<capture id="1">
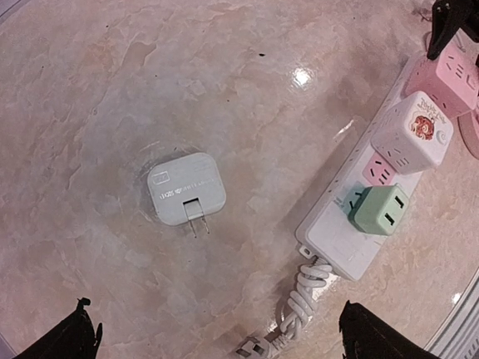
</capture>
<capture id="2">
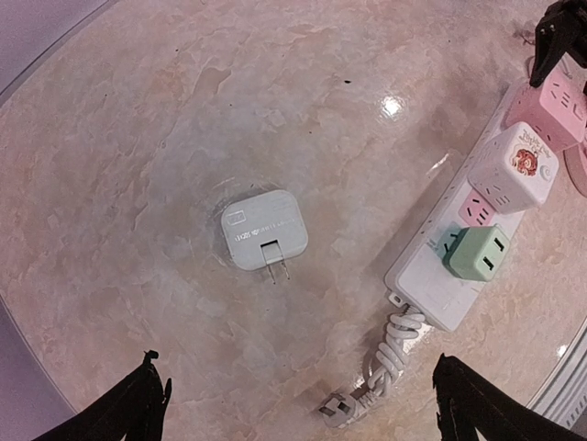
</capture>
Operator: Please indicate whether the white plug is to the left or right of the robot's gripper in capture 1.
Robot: Right.
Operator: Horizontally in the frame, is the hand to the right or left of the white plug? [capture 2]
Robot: Left.
